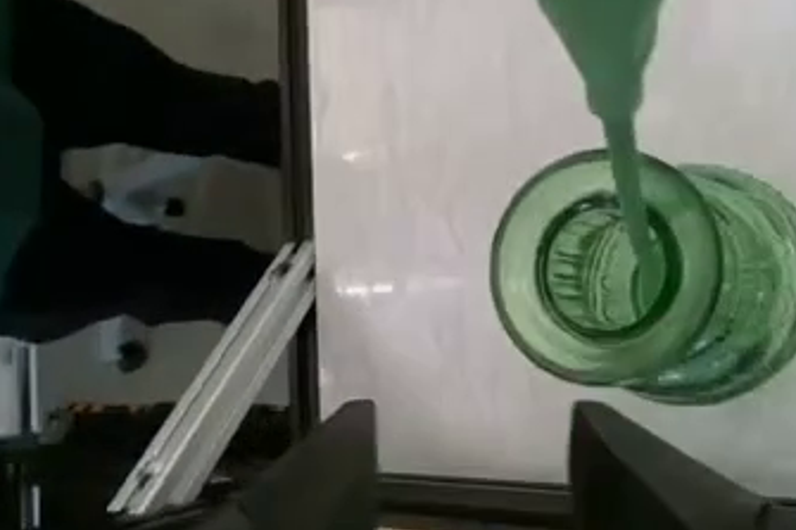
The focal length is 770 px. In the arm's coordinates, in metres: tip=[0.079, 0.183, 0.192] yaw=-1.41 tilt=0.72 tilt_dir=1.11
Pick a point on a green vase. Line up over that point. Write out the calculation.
Green vase: at (680, 324)
Where the gripper would land: (753, 377)
Gap right in the picture ≈ 0.009 m, after correcting for the viewing angle (in raw pixels, the point is left of the landing spot)
Gap up in the picture ≈ 0.017 m
Picture right, in the arm's axes = (cos(yaw), sin(yaw)) = (cos(-1.41), sin(-1.41)) = (0.160, -0.987)
Picture up, in the arm's axes = (-sin(yaw), cos(yaw)) = (0.987, 0.160)
Move = gap right × picture right + gap up × picture up = 0.009 × (0.160, -0.987) + 0.017 × (0.987, 0.160) = (0.018, -0.006) m
New position = tip + move = (0.079, 0.183) + (0.018, -0.006) = (0.097, 0.177) m
Length of the move = √(0.018² + (-0.006)²) = 0.019 m
Already lined up (within 0.02 m)? 0.019 < 0.02, so yes
